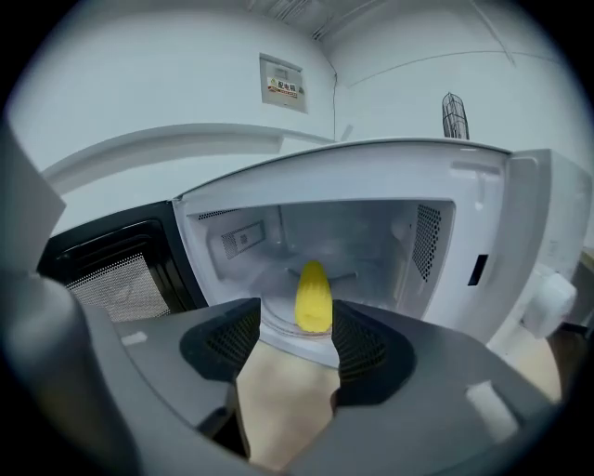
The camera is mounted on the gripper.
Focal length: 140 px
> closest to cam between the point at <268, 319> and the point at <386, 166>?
The point at <386, 166>.
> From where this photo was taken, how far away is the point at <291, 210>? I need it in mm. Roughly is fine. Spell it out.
Four hundred twelve millimetres.
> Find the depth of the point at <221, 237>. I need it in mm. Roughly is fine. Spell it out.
Two hundred fifty-four millimetres.
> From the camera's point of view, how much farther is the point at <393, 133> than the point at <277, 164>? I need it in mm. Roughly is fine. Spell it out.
Eight hundred thirty-seven millimetres.
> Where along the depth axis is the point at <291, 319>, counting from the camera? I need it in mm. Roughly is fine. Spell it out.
One hundred ninety-six millimetres.
